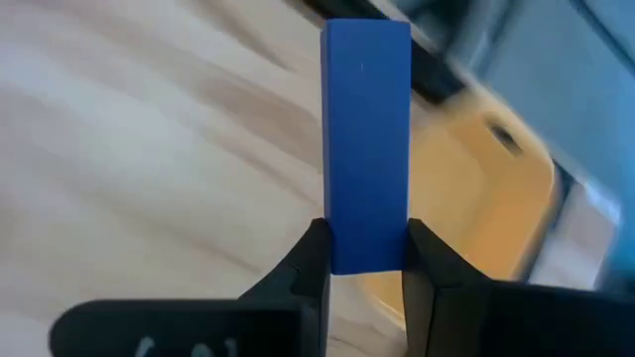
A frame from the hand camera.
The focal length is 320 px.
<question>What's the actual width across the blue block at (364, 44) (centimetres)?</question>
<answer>2.4</answer>
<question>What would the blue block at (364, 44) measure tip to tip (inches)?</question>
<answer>2.8</answer>
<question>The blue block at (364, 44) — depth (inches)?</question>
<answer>3.4</answer>
